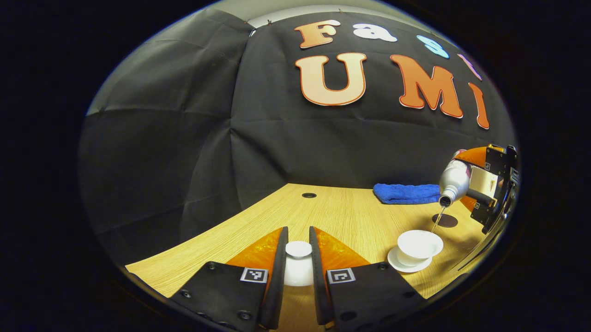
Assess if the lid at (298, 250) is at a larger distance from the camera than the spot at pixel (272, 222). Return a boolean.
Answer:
false
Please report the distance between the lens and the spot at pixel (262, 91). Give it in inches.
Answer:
about 23.4 in
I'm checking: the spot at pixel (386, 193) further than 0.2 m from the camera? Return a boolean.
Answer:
true
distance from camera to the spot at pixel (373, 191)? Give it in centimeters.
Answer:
about 57.6 cm
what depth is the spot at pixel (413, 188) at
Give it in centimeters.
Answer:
about 46.8 cm
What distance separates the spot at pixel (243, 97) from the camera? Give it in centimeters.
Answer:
about 59.0 cm
